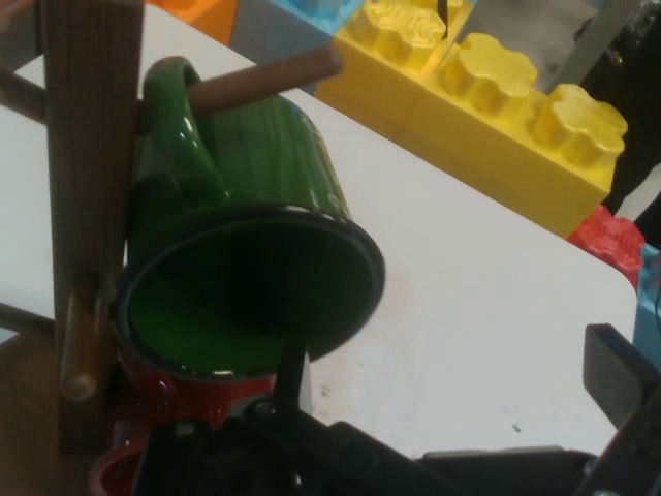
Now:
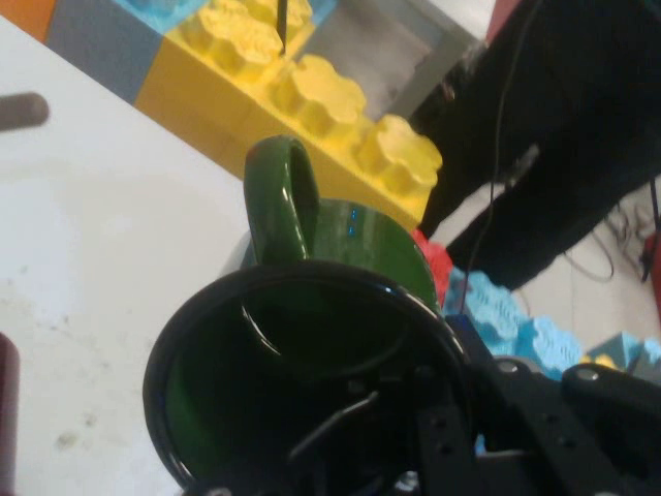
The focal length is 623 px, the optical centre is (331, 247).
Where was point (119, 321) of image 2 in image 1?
hidden
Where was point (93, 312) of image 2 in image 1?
hidden
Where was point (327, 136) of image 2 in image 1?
[499, 113]
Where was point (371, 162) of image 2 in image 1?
[548, 135]
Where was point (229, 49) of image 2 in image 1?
[395, 38]
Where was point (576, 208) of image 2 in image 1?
out of view
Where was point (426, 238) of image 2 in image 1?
[611, 213]
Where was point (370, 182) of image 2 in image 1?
[549, 156]
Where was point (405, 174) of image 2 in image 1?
[588, 143]
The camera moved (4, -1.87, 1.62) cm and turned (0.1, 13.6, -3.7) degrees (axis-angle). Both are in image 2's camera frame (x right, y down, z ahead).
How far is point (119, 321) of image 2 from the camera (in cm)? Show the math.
Same point in image 1: hidden, so can't triangulate
Depth by eye ≈ 47.3 cm
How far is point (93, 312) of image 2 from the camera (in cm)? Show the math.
Same point in image 1: hidden, so can't triangulate
Depth by eye ≈ 46.7 cm
